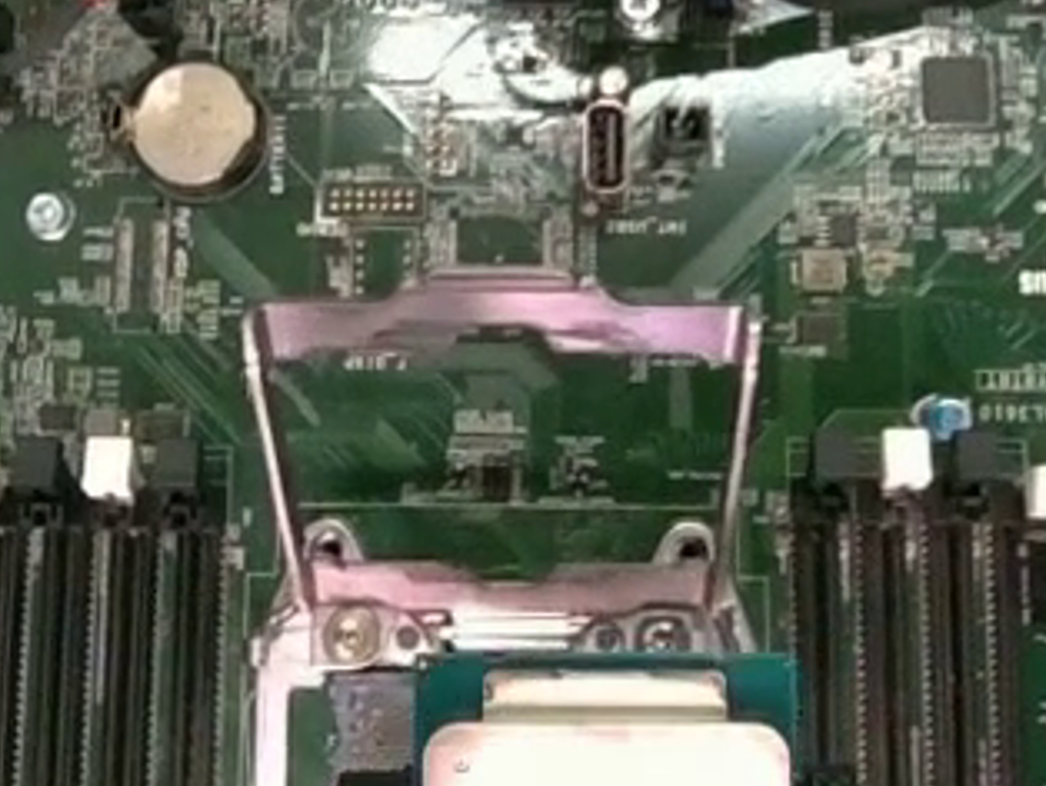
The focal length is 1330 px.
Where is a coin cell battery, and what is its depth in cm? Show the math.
Pixel: (198, 128)
Edge pixels: (147, 80), (246, 179)
Apparent size = √((246 - 147)² + (179 - 80)²) = 140 px
Actual size ≈ 2.3 cm
Distance from the camera = focal length × actual size / apparent size = 1330 × 2.3 / 140 = 21.8 cm
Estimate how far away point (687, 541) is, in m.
0.203
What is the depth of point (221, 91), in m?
0.209
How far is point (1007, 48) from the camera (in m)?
0.216
